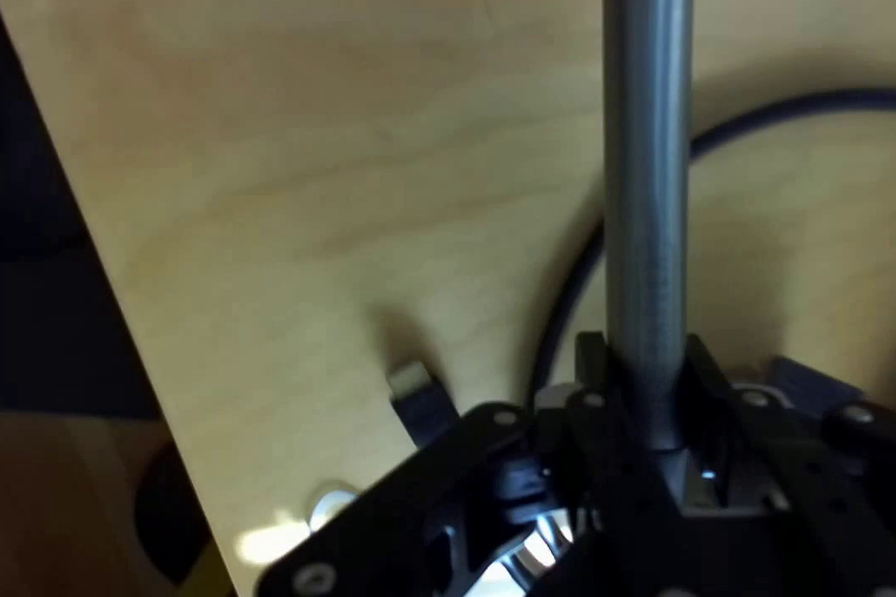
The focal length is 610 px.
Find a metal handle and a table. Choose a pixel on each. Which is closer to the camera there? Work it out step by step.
Metal handle: pixel (648, 203), depth ~ 13.0 cm
Table: pixel (284, 245), depth ~ 21.1 cm
Comparison: 13.0 < 21.1
Closer to the camera: metal handle
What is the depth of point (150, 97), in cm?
19.3
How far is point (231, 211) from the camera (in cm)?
20.6
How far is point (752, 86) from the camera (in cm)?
21.3
